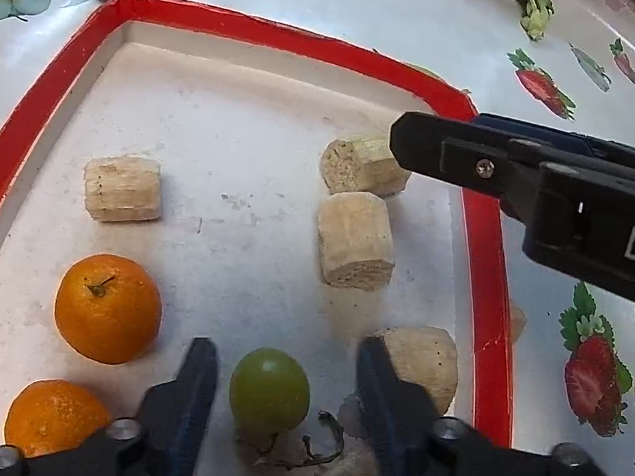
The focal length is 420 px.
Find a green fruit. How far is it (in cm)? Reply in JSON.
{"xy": [271, 392], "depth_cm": 12.0}
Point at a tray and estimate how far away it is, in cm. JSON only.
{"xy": [210, 90], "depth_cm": 20.1}
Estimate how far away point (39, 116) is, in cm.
15.0
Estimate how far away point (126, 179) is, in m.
0.141
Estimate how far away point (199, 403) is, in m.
0.092
